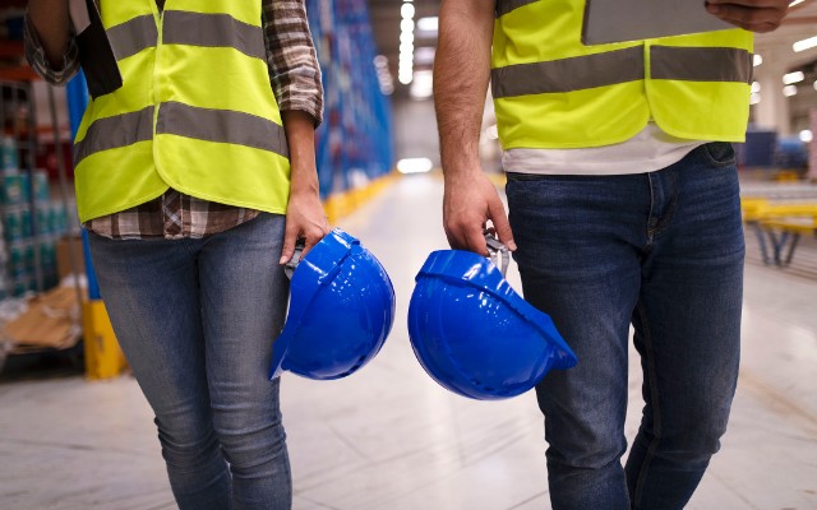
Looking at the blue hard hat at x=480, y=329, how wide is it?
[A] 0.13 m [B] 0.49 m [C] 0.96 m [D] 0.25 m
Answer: D
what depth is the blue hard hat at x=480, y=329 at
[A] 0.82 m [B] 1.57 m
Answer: B
